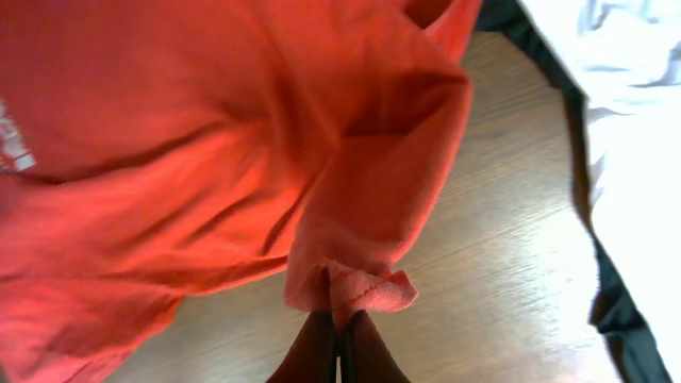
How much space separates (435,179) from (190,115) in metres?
0.20

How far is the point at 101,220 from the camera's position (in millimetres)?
303

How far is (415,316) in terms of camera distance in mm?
301

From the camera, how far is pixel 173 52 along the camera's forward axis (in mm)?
267

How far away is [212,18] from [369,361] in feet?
0.90

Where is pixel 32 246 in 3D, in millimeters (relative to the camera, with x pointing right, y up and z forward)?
(-281, -52, 315)

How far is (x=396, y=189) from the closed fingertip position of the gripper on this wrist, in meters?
0.13

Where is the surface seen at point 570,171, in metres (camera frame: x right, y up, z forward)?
(0.179, 0.014, 0.263)

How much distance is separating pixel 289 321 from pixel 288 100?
0.19 metres

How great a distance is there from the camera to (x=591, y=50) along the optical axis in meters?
0.23

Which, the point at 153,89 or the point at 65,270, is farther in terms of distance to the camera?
the point at 65,270

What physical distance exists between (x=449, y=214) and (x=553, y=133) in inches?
3.85

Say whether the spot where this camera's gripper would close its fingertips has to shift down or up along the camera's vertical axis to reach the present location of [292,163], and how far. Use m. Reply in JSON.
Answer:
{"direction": "up", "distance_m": 0.057}

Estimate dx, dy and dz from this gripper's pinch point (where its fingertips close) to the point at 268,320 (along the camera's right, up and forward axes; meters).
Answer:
(-0.062, -0.083, 0.218)

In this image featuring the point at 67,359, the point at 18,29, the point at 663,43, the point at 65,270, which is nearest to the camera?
the point at 663,43

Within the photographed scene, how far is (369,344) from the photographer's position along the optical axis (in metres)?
0.07

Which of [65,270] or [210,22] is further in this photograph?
[65,270]

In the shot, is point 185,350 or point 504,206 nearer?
point 504,206

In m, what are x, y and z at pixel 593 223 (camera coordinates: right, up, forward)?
(0.195, -0.026, 0.261)

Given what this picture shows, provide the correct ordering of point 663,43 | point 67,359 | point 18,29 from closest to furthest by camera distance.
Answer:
point 663,43 → point 18,29 → point 67,359

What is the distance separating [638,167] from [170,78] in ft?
1.17

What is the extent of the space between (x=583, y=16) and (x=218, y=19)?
253 millimetres

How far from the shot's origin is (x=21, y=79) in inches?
11.07

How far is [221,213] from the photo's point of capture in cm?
29.2

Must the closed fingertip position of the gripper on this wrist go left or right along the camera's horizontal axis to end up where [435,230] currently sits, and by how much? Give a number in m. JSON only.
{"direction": "right", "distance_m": 0.081}

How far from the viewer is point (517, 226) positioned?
0.905 ft

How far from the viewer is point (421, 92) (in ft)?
0.80
